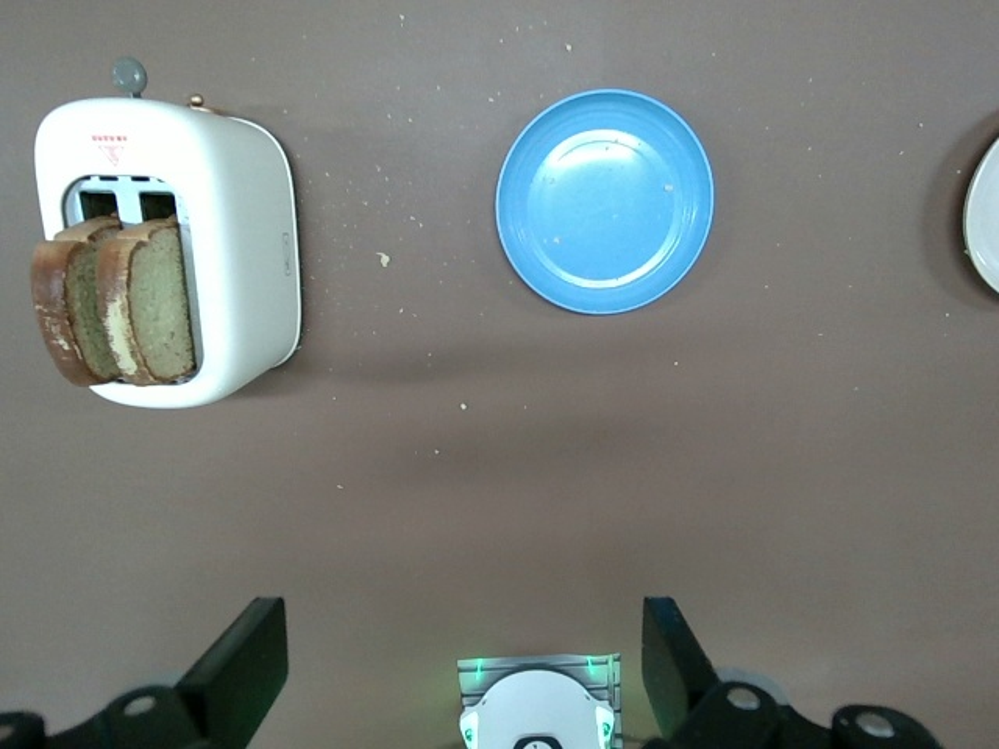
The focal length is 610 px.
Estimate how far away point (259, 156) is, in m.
0.496
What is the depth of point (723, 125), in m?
0.553
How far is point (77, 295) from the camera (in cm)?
38.0
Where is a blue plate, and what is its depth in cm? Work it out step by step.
Location: (604, 194)
Endpoints: (604, 91), (604, 312)
Apparent span = 312 − 91 = 221 px
Actual span ≈ 19.6 cm
Distance from the camera = focal length × actual span / apparent span = 610 × 19.6 / 221 = 54.1 cm
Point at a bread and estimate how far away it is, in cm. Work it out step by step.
Location: (64, 264)
Endpoints: (74, 383), (75, 225)
Apparent span = √((75 − 74)² + (383 − 225)²) = 158 px
Actual span ≈ 10.3 cm
Distance from the camera = focal length × actual span / apparent span = 610 × 10.3 / 158 = 39.8 cm
